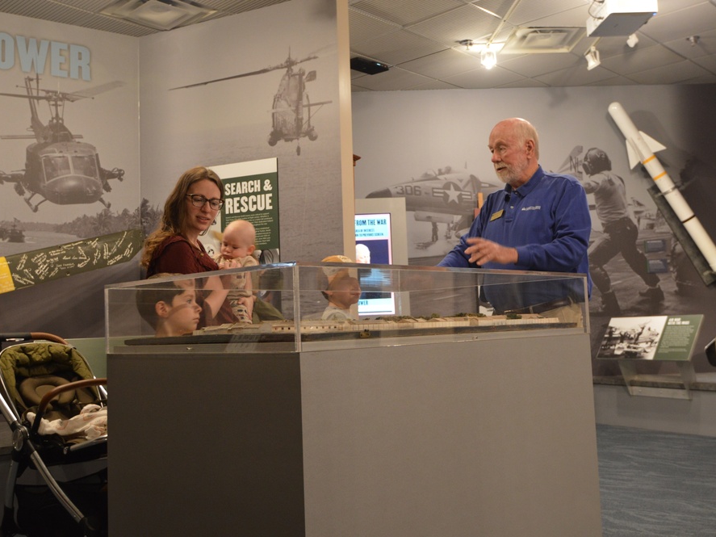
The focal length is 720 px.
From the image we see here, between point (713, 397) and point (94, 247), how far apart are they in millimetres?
5403

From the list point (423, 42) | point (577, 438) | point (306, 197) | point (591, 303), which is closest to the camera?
point (577, 438)

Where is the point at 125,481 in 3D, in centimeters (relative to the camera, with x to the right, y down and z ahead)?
(-55, 51, 172)

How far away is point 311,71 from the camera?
5492 millimetres

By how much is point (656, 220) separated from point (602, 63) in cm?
196

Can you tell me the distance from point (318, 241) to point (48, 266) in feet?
6.93

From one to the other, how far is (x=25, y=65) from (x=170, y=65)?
3.72 feet

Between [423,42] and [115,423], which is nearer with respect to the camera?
[115,423]

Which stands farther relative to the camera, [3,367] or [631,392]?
[631,392]

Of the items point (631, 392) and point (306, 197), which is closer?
point (306, 197)

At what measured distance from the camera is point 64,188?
587 cm

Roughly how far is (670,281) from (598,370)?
1326mm

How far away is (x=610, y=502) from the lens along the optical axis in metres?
4.05

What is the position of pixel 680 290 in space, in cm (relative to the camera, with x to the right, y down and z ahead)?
(371, 25, 831)

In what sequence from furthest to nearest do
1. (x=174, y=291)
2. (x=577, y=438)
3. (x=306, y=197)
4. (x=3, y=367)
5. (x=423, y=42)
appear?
1. (x=423, y=42)
2. (x=306, y=197)
3. (x=3, y=367)
4. (x=577, y=438)
5. (x=174, y=291)

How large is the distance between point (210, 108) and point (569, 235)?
4.10 meters

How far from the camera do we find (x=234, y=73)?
19.1 ft

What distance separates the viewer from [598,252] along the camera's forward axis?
840 centimetres

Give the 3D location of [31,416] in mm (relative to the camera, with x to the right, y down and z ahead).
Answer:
(-1395, 630, 3075)

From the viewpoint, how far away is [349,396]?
140cm

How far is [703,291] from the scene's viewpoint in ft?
27.3

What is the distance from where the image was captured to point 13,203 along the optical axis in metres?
5.64

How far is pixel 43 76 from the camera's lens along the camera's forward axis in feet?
19.1
